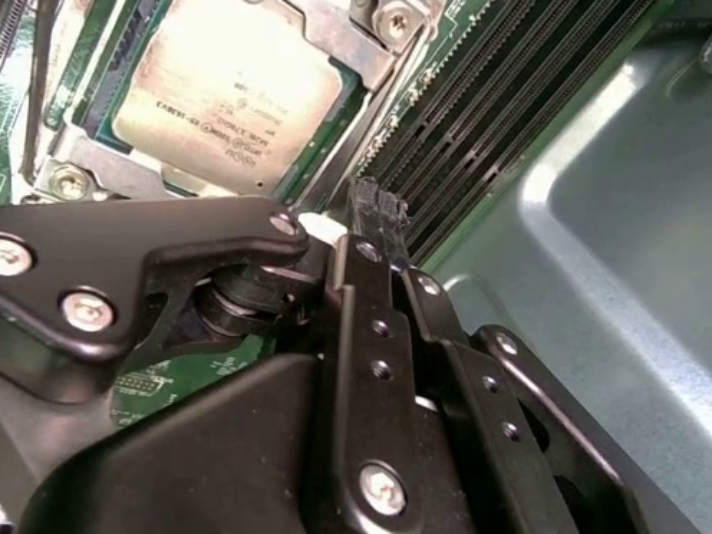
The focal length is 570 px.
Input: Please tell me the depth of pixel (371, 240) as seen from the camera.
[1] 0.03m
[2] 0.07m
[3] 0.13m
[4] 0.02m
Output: [3]
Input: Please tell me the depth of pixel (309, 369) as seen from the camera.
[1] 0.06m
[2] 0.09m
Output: [2]
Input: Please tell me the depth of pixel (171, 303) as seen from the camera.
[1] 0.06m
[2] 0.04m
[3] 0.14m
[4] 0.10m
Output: [4]
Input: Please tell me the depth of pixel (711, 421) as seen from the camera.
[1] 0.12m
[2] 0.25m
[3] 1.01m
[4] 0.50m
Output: [1]
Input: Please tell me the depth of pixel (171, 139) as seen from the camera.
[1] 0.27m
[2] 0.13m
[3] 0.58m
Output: [2]
